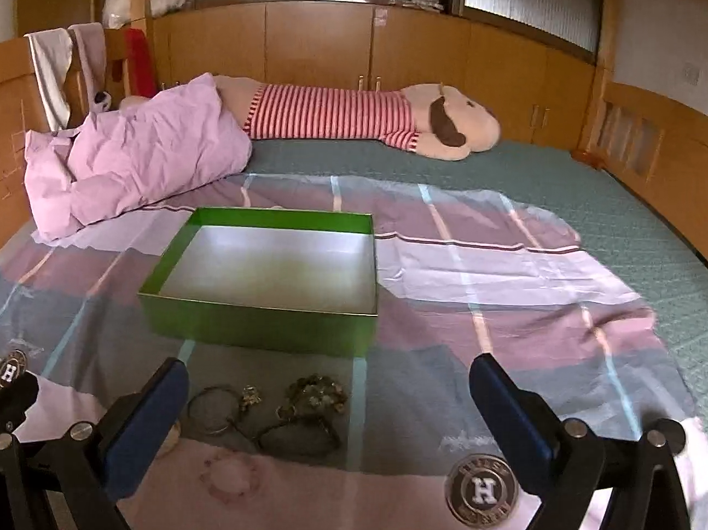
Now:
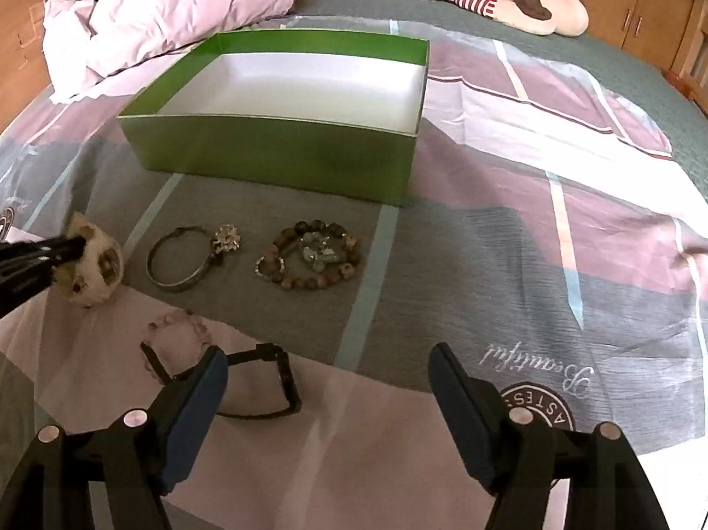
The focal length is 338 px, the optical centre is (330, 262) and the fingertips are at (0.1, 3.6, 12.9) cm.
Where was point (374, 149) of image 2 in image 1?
[344, 324]
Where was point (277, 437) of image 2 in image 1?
[318, 522]
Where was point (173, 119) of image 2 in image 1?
[187, 302]
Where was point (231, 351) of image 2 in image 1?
[274, 473]
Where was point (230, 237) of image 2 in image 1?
[253, 394]
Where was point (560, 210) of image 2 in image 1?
[482, 331]
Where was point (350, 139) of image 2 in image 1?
[326, 319]
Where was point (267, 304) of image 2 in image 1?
[289, 437]
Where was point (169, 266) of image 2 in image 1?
[206, 417]
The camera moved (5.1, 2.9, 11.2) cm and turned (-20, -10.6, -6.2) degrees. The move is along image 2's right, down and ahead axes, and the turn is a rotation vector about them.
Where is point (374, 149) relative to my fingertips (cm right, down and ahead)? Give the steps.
Match in image 1: (344, 324)
Lens distortion: too large to triangulate
Depth by eye ~ 22.2 cm
Right of the camera ~ 3.0 cm
Down from the camera ~ -7.8 cm
From the fingertips = (right, down, depth) - fingertips = (3.0, -7.8, 22.2) - (0.1, 3.6, 12.9) = (2.9, -11.4, 9.3) cm
Would closing now pinch that exact spot? no
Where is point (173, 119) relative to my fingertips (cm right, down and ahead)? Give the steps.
Match in image 1: (187, 302)
Lens distortion: too large to triangulate
Depth by eye ~ 23.9 cm
Right of the camera ~ -13.0 cm
Down from the camera ~ -11.8 cm
From the fingertips = (right, down, depth) - fingertips = (-13.0, -11.8, 23.9) - (0.1, 3.6, 12.9) = (-13.1, -15.4, 11.0) cm
Would closing now pinch that exact spot? no
